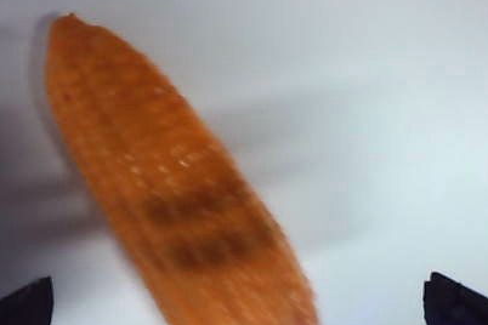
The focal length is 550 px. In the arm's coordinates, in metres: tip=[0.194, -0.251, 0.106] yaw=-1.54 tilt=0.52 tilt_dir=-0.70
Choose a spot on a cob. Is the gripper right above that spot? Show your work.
Cob: at (177, 237)
Going straight down, the gripper lands at: (207, 277)
Gap right in the image: about -0.008 m
Gap up in the image: about 0.011 m
Image right, in the arm's axes = (cos(yaw), sin(yaw)) = (cos(-1.54), sin(-1.54)) = (0.031, -1.000)
Image up, in the arm's axes = (-sin(yaw), cos(yaw)) = (1.000, 0.031)
Move = gap right * image right + gap up * image up = -0.008 * (0.031, -1.000) + 0.011 * (1.000, 0.031) = (0.011, 0.008) m
Target = tip + move = (0.194, -0.251) + (0.011, 0.008) = (0.205, -0.243) m
Distance to move = sqrt(0.011^2 + 0.008^2) = 0.014 m
Lined up (within 0.02 m)? 0.014 < 0.02, so yes
